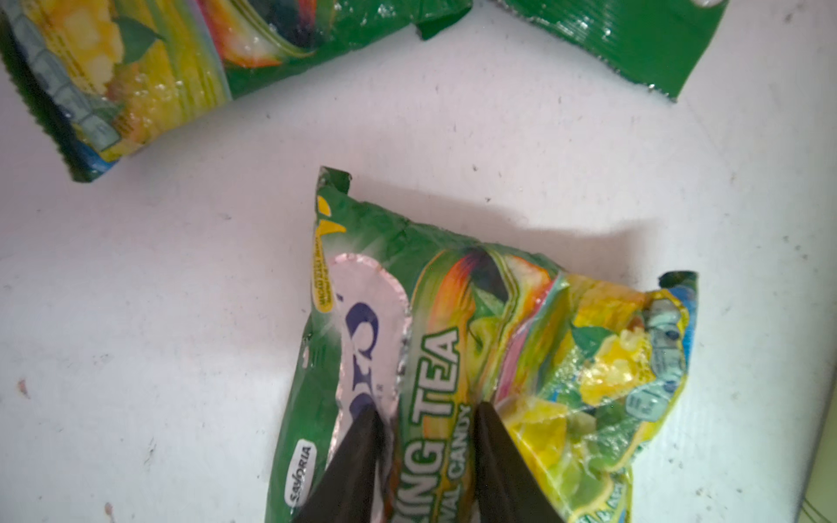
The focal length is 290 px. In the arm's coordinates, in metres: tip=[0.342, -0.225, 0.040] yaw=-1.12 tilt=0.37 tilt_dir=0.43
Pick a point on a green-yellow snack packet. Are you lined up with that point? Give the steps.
Green-yellow snack packet: at (522, 338)
Going straight down, the gripper lands at: (419, 425)
Error right in the image ≈ 0.030 m
Error up in the image ≈ 0.029 m
Image right, in the arm's axes = (cos(yaw), sin(yaw)) = (cos(-1.12), sin(-1.12)) = (0.436, -0.900)
Image up, in the arm's axes = (-sin(yaw), cos(yaw)) = (0.900, 0.436)
Move = error right × image right + error up × image up = 0.030 × (0.436, -0.900) + 0.029 × (0.900, 0.436) = (0.039, -0.014) m
New position = tip + move = (0.342, -0.225) + (0.039, -0.014) = (0.381, -0.239) m
Distance to move = √(0.039² + (-0.014)²) = 0.041 m
Lined up (within 0.02 m)? 0.041 ≥ 0.02, so no
